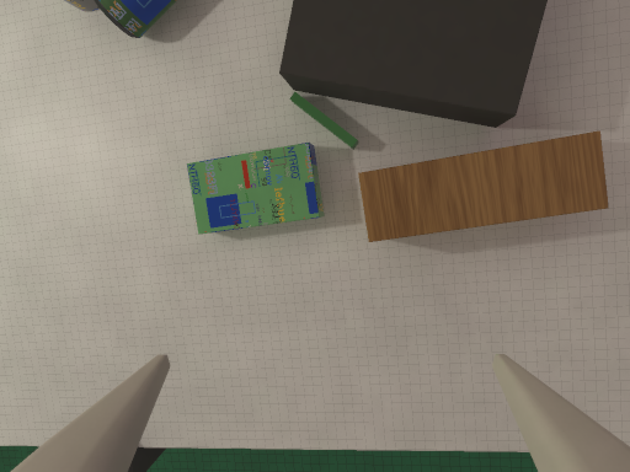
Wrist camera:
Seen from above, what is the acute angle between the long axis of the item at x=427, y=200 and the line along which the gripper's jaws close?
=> 9°
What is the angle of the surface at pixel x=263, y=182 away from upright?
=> 90°
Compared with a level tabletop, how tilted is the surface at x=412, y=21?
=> 0°
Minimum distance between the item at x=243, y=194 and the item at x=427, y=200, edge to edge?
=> 4.2 cm
